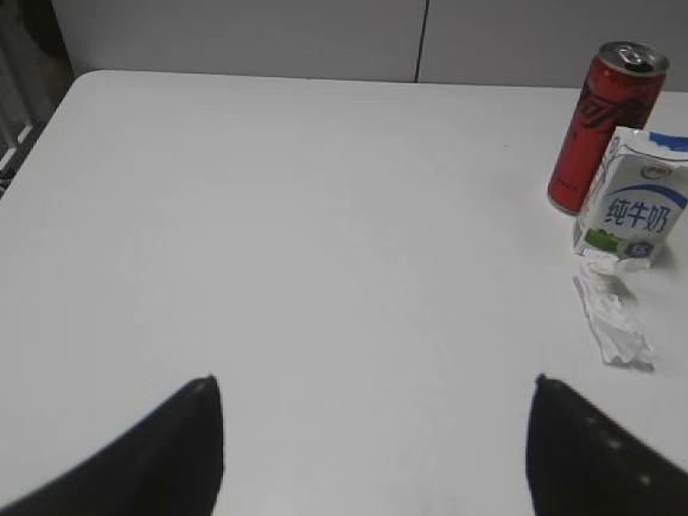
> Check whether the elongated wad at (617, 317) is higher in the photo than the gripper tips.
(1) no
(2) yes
(2) yes
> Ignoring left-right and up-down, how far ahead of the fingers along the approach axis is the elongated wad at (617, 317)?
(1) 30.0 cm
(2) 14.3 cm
(1) 30.0 cm
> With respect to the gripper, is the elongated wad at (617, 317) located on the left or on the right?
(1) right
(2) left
(1) right
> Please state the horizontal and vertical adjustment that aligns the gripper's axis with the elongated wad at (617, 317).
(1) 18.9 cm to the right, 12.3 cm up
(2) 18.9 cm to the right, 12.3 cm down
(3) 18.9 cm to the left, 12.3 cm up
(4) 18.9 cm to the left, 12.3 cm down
(2) 18.9 cm to the right, 12.3 cm down
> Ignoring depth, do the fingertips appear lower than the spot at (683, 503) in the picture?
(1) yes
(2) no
(2) no
